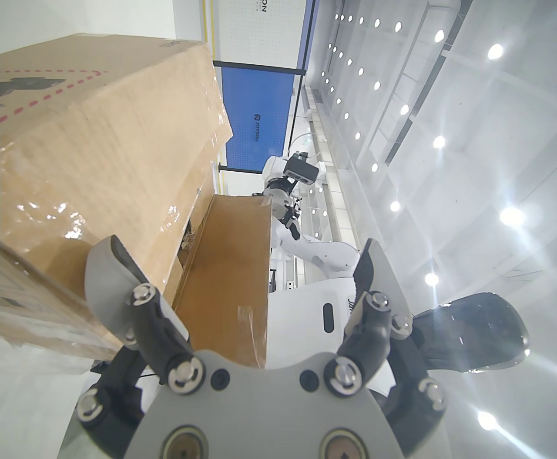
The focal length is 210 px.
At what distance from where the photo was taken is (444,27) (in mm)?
3147

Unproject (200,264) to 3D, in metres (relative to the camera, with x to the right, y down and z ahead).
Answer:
(-0.093, 0.045, 0.296)

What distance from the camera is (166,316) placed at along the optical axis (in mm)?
76

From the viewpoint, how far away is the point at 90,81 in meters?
0.106

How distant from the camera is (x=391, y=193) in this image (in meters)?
4.783

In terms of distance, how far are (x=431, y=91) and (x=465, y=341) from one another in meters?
5.080

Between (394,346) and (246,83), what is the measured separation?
312.7 centimetres

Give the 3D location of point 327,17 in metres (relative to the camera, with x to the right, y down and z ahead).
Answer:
(1.675, -5.848, 5.245)

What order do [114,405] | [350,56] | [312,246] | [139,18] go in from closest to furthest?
[114,405] → [139,18] → [312,246] → [350,56]

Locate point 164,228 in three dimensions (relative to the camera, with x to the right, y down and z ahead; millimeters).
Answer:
(-84, -4, 171)

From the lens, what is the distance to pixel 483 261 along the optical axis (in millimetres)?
3036

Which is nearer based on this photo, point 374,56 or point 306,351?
point 306,351

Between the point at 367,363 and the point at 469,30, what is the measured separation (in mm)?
5254

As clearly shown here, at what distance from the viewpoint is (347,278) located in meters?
0.556

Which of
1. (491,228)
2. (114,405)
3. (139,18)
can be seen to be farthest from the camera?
(491,228)

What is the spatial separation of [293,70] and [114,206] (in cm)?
295.2

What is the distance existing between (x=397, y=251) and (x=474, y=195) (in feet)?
6.150

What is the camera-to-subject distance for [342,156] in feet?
21.079

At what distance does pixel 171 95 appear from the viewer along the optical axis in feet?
0.567

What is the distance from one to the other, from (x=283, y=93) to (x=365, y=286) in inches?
119.99

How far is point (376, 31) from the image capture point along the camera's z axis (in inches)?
187.50

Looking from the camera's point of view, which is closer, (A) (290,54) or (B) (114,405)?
(B) (114,405)

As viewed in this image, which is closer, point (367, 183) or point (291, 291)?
point (291, 291)
